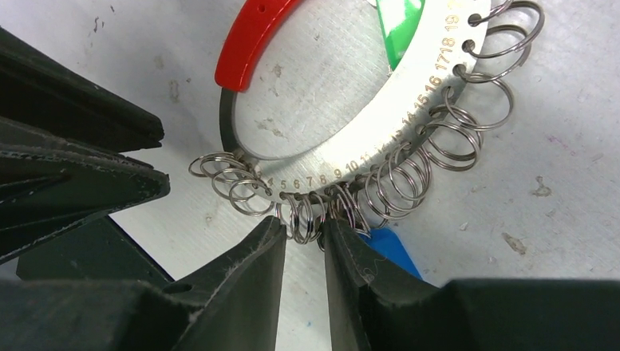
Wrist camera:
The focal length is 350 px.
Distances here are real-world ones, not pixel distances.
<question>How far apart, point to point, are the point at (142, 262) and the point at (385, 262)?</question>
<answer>197 millimetres</answer>
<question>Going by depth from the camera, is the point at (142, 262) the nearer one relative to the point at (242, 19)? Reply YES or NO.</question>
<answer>NO</answer>
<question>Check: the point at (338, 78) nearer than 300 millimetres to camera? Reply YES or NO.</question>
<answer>YES</answer>
